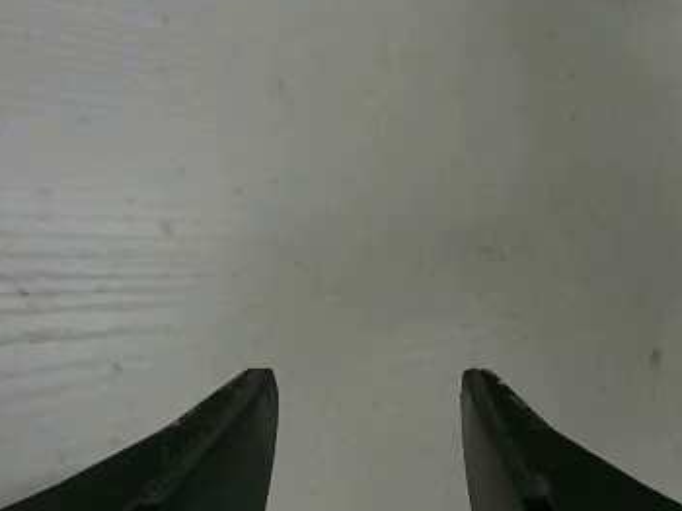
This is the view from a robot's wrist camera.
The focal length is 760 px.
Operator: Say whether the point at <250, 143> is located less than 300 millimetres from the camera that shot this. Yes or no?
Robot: Yes
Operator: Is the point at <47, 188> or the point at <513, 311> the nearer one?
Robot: The point at <47, 188>
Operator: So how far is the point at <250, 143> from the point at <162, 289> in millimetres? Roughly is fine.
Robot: 58 millimetres
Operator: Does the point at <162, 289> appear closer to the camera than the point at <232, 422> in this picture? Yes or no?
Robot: No
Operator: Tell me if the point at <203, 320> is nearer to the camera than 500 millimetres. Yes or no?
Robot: Yes
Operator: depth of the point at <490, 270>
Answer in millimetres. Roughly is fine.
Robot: 297 millimetres
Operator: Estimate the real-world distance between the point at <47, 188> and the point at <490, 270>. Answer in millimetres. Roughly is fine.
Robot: 165 millimetres
